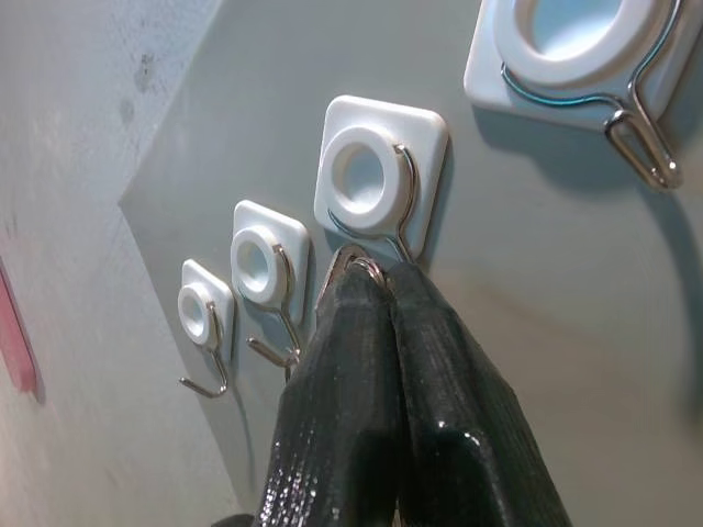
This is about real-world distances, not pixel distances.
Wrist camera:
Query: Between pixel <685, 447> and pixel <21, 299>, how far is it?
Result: Estimated: 55.8 cm.
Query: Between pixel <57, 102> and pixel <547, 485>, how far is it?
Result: Estimated: 34.5 cm.
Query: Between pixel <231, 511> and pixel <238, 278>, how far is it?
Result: Estimated: 15.5 cm.
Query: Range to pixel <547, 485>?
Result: Looks like 5.7 cm.
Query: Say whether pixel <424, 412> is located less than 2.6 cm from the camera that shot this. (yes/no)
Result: no
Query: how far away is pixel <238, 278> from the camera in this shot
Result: 17.2 cm from the camera.
